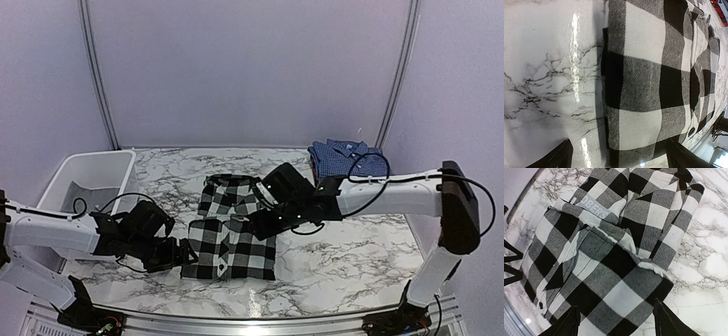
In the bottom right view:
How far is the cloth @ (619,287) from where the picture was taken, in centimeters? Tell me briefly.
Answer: Looking through the camera, the cloth @ (619,287) is about 15.2cm away.
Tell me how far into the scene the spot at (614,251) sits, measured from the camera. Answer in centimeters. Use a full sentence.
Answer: Along the camera's viewing axis, the spot at (614,251) is 15.9cm out.
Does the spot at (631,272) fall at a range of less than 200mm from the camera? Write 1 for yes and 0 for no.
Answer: 1
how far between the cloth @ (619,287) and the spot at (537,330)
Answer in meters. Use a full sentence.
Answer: The spot at (537,330) lies at a distance from the cloth @ (619,287) of about 0.231m.
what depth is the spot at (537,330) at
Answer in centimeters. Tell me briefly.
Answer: From the lens, the spot at (537,330) is about 19.7cm away.
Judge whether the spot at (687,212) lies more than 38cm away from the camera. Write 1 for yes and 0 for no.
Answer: 0
